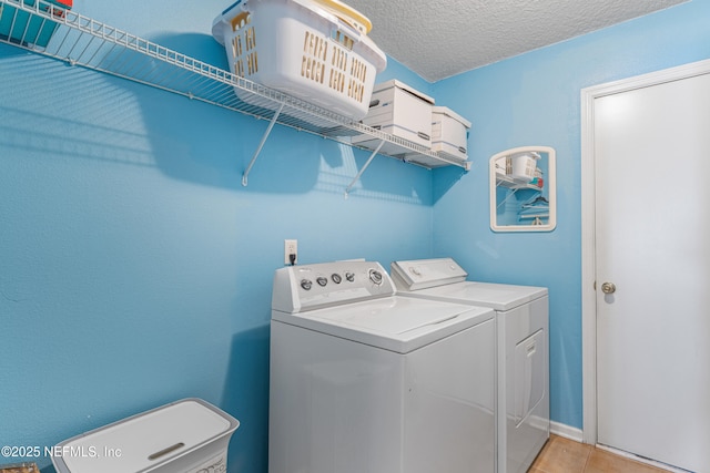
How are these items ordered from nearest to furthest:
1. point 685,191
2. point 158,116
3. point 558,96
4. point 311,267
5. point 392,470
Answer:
point 392,470, point 158,116, point 311,267, point 685,191, point 558,96

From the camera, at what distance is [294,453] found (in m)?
1.41

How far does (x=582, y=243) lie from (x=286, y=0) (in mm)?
2068

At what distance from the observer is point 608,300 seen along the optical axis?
2066 mm

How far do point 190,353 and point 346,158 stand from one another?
1.32m

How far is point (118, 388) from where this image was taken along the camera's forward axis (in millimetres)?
1195

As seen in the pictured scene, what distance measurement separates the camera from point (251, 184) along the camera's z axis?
1595 millimetres

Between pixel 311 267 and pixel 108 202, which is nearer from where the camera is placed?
pixel 108 202

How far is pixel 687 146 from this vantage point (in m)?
1.84

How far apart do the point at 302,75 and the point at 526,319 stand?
161 cm

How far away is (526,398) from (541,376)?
32 centimetres

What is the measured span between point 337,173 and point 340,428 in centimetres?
132

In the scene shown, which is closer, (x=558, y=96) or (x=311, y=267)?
(x=311, y=267)

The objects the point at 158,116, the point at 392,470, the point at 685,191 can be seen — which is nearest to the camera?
the point at 392,470

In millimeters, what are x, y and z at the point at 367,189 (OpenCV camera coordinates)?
(82, -301, 2221)

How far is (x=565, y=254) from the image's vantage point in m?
2.20

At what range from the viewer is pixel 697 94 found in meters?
1.82

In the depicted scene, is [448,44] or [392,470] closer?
[392,470]

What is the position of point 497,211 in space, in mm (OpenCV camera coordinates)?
(1022, -183, 2469)

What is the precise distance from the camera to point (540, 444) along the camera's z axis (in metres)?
2.01

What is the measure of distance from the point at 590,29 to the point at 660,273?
1.49 m

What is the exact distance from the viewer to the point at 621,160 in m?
2.03

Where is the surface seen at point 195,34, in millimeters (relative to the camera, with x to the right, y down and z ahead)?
(-651, -825, 1407)
